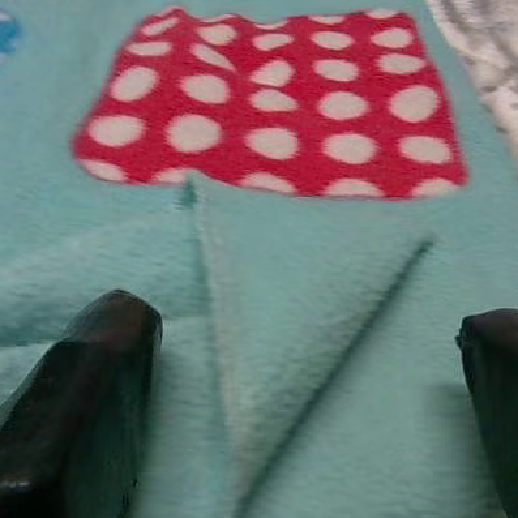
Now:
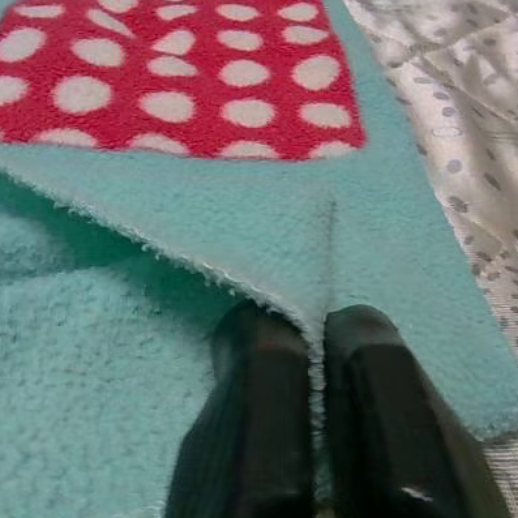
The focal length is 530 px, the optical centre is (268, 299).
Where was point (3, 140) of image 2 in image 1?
[126, 180]
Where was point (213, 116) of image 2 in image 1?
[315, 153]
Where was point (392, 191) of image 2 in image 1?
[496, 231]
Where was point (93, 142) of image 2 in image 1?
[206, 182]
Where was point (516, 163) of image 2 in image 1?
out of view
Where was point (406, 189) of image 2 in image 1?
[510, 229]
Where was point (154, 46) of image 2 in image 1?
[255, 79]
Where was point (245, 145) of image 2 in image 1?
[349, 183]
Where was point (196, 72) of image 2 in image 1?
[297, 106]
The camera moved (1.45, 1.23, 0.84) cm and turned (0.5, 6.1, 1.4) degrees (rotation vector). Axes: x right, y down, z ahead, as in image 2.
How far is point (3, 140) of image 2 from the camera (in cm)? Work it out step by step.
Same point in image 1: (126, 180)
Lens distortion: small
Corrected for the turn = (126, 180) rotated by (-0.5, -6.1, -1.4) degrees = (61, 185)
Shift in x = 61 − 3 = 58 px
Pixels from centre = 61 − 268 = -207 px
Depth = (focal length × move right − pixels from centre × move ahead) / shift = (530 × 1.45 − (-207) × 0.84) / 58 = (768.5 − (-173.88)) / 58 = 942.38 / 58 = 16.2 cm
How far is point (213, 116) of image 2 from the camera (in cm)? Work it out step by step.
Same point in image 1: (315, 153)
Lens distortion: small
Corrected for the turn = (315, 153) rotated by (-0.5, -6.1, -1.4) degrees = (255, 158)
Shift in x = 255 − 213 = 42 px
Pixels from centre = 255 − 268 = -13 px
Depth = (focal length × move right − pixels from centre × move ahead) / shift = (530 × 1.45 − (-13) × 0.84) / 42 = (768.5 − (-10.92)) / 42 = 779.42 / 42 = 18.6 cm
